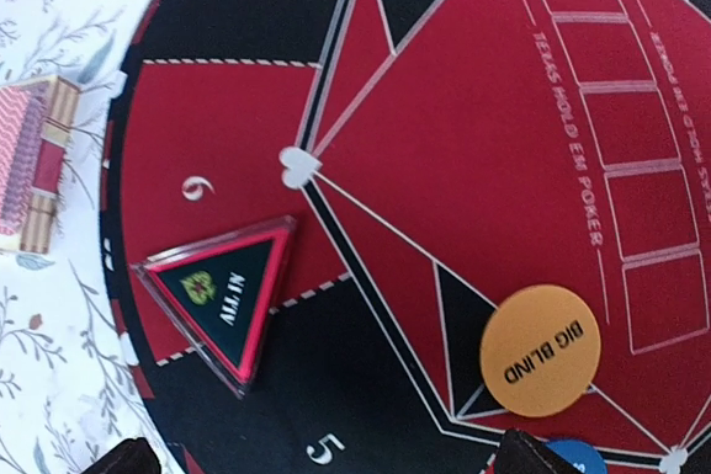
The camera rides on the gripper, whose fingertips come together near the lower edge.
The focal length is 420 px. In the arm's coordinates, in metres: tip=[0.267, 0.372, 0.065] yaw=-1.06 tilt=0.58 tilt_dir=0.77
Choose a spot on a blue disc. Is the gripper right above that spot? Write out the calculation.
Blue disc: pixel (580, 454)
Where the gripper would land: (349, 407)
Offset right in the picture ≈ 0.092 m
Offset up in the picture ≈ -0.025 m
Picture right, in the arm's axes = (cos(yaw), sin(yaw)) = (cos(-1.06), sin(-1.06)) = (0.489, -0.872)
Picture up, in the arm's axes = (-sin(yaw), cos(yaw)) = (0.872, 0.489)
Move = offset right × picture right + offset up × picture up = 0.092 × (0.489, -0.872) + (-0.025) × (0.872, 0.489) = (0.023, -0.092) m
New position = tip + move = (0.267, 0.372) + (0.023, -0.092) = (0.290, 0.280) m
Length of the move = √(0.023² + (-0.092)²) = 0.095 m
Lined up (within 0.02 m)? 0.095 ≥ 0.02, so no
